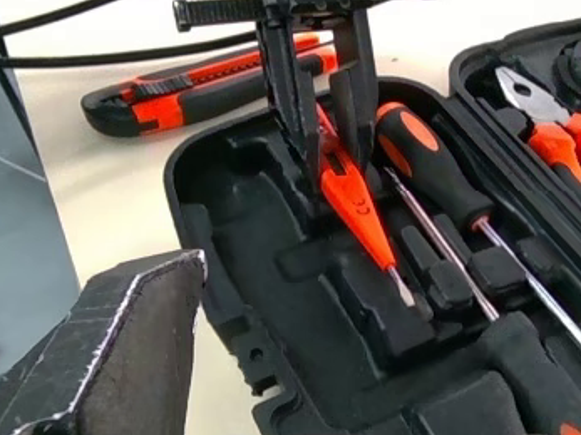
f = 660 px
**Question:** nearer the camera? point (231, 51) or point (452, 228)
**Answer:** point (452, 228)

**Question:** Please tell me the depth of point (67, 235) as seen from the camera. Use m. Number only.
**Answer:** 0.310

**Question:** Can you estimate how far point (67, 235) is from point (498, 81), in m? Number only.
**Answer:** 0.217

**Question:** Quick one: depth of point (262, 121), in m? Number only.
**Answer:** 0.315

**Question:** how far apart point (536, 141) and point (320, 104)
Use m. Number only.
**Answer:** 0.102

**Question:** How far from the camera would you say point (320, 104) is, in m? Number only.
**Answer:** 0.322

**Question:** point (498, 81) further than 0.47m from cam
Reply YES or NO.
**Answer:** NO

